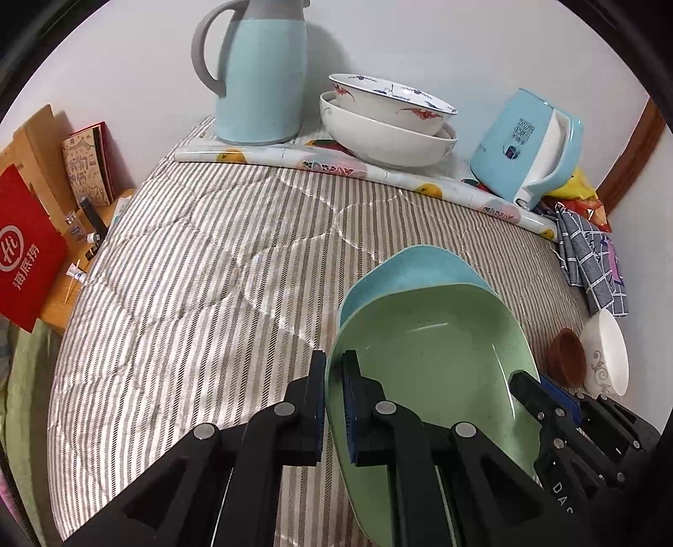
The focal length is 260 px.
Prompt: What is the depth value of the spot at (168, 411)?
Response: 0.140 meters.

Prompt: Find the distance between the spot at (114, 247) and the camera.
Response: 0.193 meters.

Prompt: Nearer to camera: the spot at (226, 351), or the spot at (331, 151)?
Response: The spot at (226, 351).

Prompt: Going by depth from the camera, is the spot at (384, 331) the nearer one relative to the spot at (510, 166)? Yes or no?
Response: Yes.

Prompt: What is the depth value of the spot at (476, 448)?
Response: 0.055 meters.

Prompt: Measure how far the spot at (510, 166) and the spot at (331, 151) are from each other.
Response: 0.276 meters.

